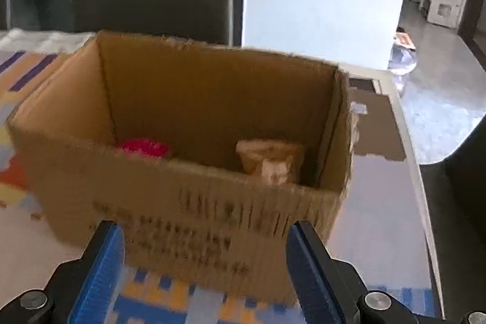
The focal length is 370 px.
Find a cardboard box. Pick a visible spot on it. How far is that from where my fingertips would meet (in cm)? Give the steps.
Where the fingertips would meet: pixel (208, 230), depth ≈ 12.9 cm
Cardboard box: pixel (204, 223), depth ≈ 22.9 cm
Ahead = object depth − fingertip depth = 22.9 − 12.9 = 10.0 cm
Right of the fingertips ≈ -0.1 cm
Down from the fingertips ≈ 2.3 cm
Distance = √(ahead² + right² + down²) = √(10.0² + (-0.1)² + 2.3²) = 10.3 cm
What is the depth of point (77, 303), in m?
0.076
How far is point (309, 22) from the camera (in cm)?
133.7
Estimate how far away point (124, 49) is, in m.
0.342
